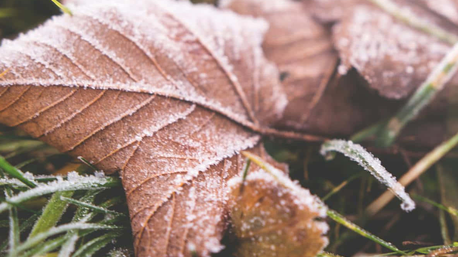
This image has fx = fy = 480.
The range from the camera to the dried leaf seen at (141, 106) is 12.3 cm.
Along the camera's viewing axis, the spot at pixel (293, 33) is 15.6 cm out.
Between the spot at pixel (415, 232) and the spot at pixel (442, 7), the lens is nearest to the spot at pixel (415, 232).
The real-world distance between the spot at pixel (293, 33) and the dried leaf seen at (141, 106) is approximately 5.7 cm.
